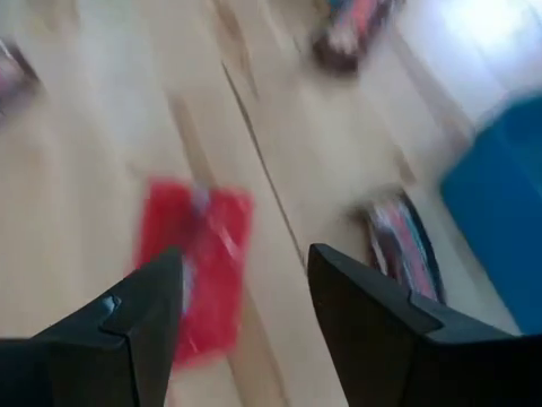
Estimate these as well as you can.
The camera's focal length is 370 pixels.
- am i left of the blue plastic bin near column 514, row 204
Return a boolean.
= true
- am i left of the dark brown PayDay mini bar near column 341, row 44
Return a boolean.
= true
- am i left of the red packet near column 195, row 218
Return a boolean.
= false
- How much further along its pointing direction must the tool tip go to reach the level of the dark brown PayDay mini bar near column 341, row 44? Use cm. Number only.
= 16.3
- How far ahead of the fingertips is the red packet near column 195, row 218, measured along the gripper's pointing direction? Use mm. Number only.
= 102
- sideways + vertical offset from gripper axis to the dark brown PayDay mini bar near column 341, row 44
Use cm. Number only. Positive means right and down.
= 6.7, -6.7
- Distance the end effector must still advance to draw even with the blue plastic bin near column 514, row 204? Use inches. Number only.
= 2.3
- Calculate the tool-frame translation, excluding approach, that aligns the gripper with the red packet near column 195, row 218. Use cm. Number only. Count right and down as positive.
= -2.6, 2.9
